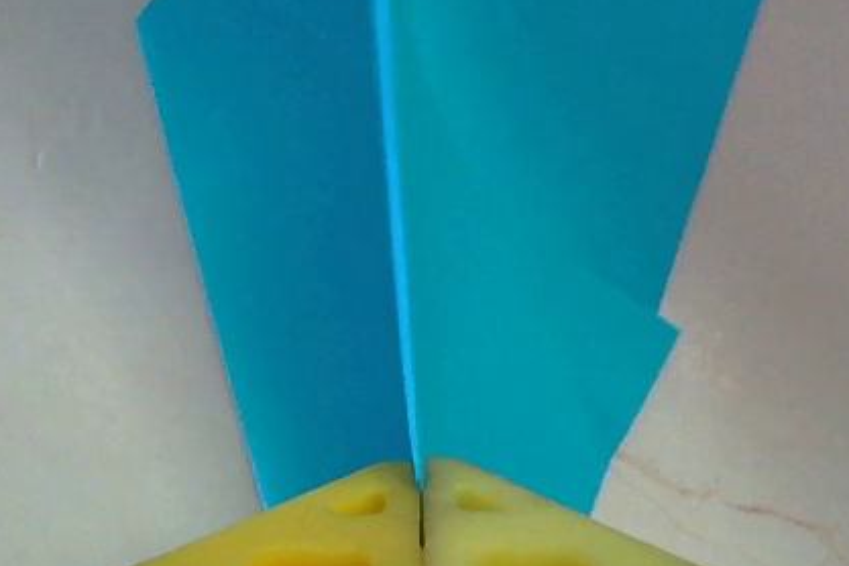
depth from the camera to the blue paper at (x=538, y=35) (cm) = 14.4
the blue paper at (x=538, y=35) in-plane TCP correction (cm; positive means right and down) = [2.1, -3.7]
